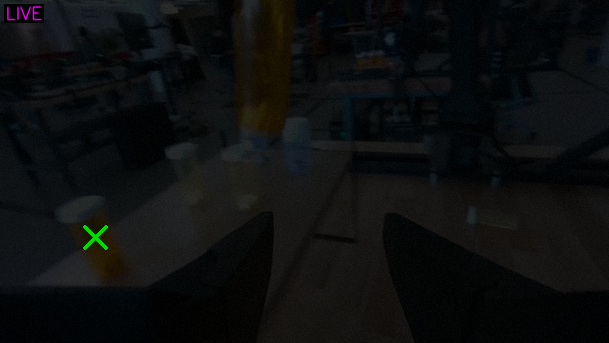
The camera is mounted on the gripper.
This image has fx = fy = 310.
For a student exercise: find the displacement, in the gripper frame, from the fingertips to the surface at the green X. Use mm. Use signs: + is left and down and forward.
(+168, +67, +101)
